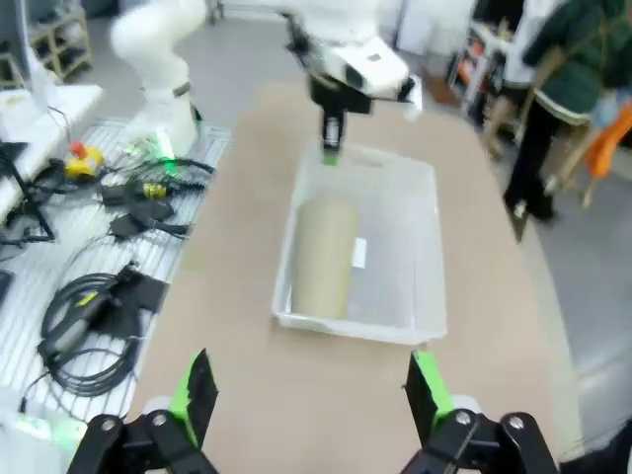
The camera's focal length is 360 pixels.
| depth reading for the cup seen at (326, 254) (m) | 0.441 |
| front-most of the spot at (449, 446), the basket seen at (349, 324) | spot at (449, 446) |
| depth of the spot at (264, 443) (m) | 0.365 |
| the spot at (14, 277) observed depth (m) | 0.559 |
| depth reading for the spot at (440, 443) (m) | 0.077 |
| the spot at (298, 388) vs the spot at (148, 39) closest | spot at (298, 388) |
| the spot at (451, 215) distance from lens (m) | 0.646 |
